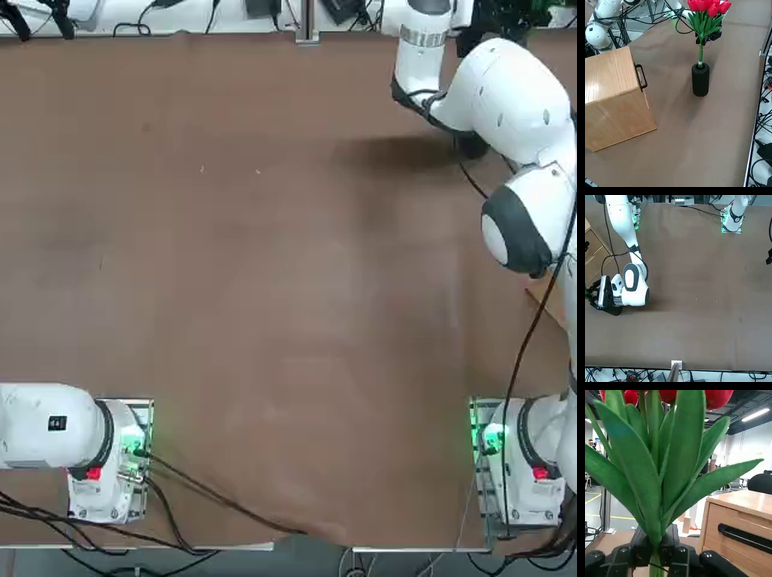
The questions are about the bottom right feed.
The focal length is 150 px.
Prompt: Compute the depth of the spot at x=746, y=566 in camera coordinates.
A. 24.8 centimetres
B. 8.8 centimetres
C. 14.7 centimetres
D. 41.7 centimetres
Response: D.

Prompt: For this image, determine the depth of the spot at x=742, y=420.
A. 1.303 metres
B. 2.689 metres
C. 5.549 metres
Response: C.

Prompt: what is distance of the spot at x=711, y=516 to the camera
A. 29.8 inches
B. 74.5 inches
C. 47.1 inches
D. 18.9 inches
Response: D.

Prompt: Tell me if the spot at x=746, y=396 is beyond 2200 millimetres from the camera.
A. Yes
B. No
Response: A.

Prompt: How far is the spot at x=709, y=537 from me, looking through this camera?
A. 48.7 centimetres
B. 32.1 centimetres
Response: A.

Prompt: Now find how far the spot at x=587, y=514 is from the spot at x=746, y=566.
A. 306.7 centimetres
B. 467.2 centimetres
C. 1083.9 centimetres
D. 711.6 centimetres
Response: A.

